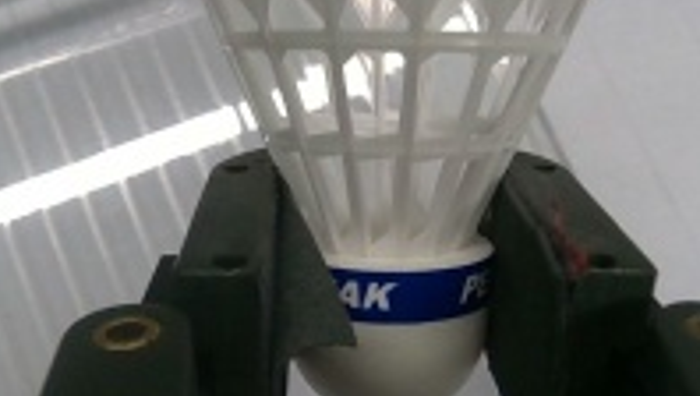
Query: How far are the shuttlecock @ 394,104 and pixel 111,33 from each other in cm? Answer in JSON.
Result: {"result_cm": 14.6}
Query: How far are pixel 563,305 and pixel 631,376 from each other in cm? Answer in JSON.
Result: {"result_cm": 1.1}
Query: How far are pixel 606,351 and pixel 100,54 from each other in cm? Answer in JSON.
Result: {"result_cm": 16.7}
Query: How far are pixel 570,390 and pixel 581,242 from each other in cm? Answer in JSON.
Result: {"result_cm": 1.7}
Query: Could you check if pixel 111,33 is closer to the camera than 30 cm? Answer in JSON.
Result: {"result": true}
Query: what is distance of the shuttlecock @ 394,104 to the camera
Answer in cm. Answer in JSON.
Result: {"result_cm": 8.7}
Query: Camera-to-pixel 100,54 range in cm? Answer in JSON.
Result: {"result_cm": 20.9}
